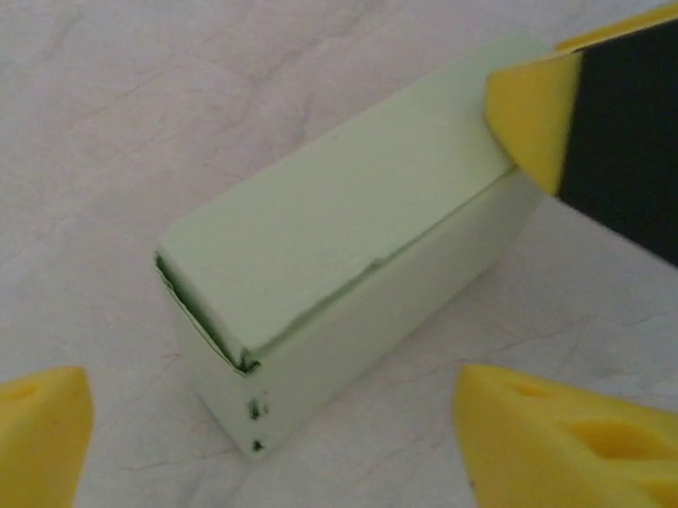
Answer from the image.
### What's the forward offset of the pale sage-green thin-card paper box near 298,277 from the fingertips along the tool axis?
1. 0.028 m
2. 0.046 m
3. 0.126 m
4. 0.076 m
1

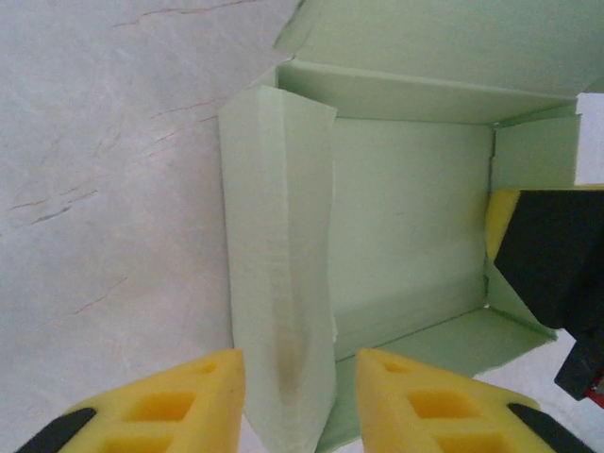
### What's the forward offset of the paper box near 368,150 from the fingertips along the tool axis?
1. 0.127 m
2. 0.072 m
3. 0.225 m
2

